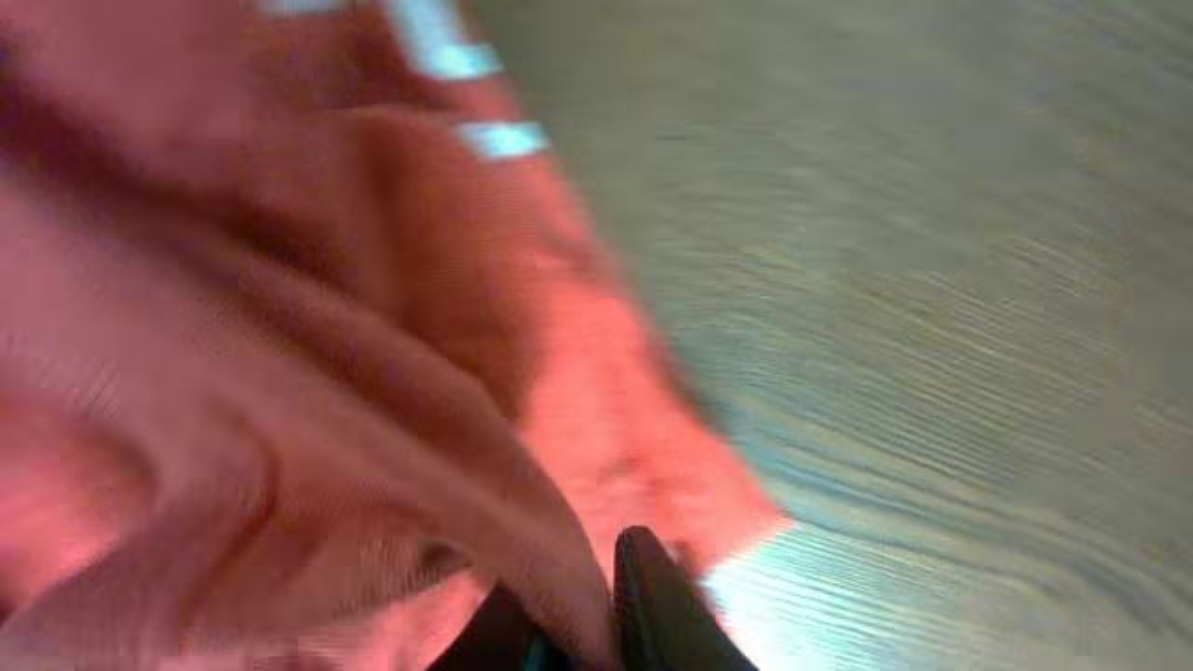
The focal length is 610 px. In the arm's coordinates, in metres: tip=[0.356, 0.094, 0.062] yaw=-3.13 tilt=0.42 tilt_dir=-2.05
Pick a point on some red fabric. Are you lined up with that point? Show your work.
Red fabric: at (349, 420)
Going straight down, the gripper lands at: (543, 459)
Error right in the image ≈ -0.045 m
Error up in the image ≈ 0.012 m
Image right, in the arm's axes = (cos(yaw), sin(yaw)) = (cos(-3.13), sin(-3.13)) = (-1.000, -0.012)
Image up, in the arm's axes = (-sin(yaw), cos(yaw)) = (0.012, -1.000)
Move = error right × image right + error up × image up = -0.045 × (-1.000, -0.012) + 0.012 × (0.012, -1.000) = (0.045, -0.011) m
Target = tip + move = (0.356, 0.094) + (0.045, -0.011) = (0.401, 0.083) m
Distance to move = √(0.045² + (-0.011)²) = 0.046 m
Lined up (within 0.02 m)? 0.046 ≥ 0.02, so no
